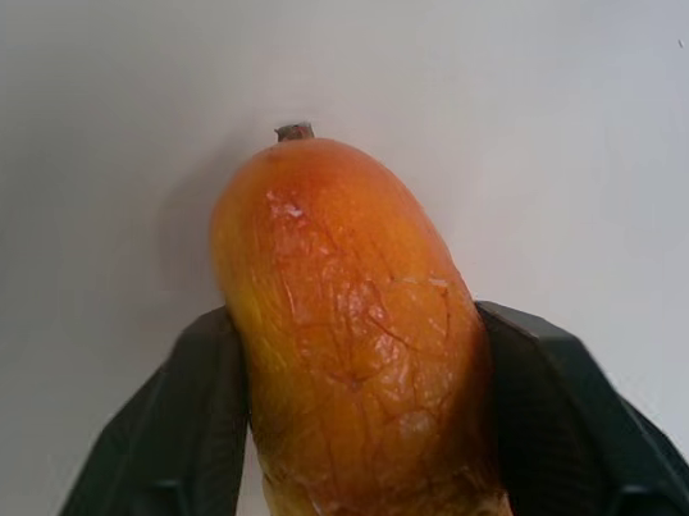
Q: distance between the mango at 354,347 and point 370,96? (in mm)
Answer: 73
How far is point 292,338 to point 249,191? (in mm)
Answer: 23
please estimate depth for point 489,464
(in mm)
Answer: 77
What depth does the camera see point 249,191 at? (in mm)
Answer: 77
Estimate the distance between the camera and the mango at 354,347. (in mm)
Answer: 70
